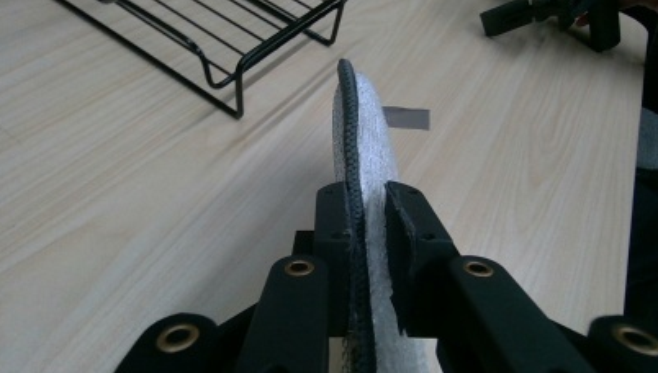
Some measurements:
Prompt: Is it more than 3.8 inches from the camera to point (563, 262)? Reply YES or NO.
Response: YES

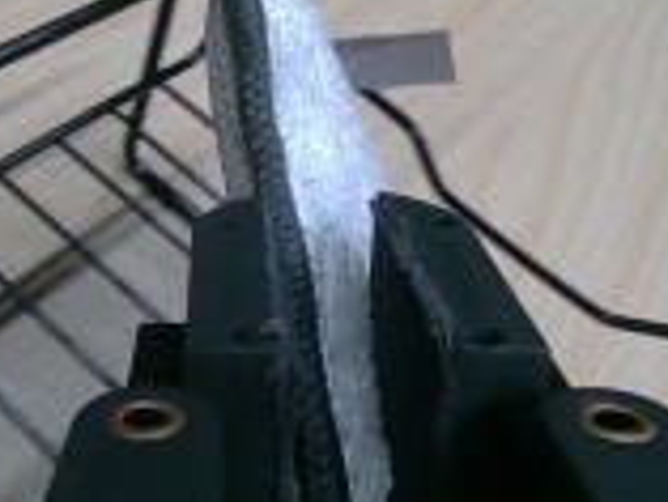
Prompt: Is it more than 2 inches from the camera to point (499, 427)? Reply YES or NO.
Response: YES

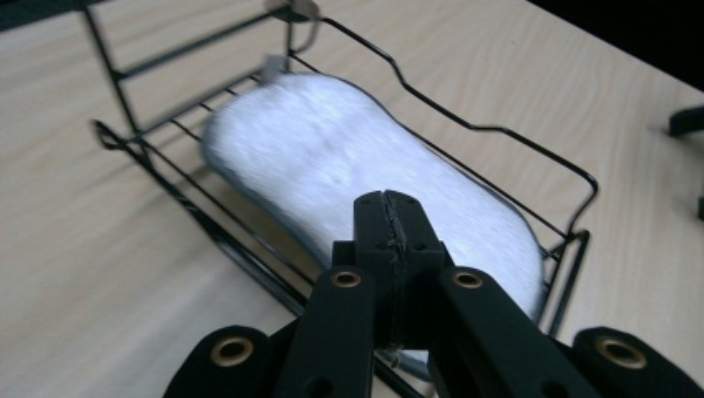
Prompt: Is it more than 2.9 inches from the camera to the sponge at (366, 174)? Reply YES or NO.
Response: YES

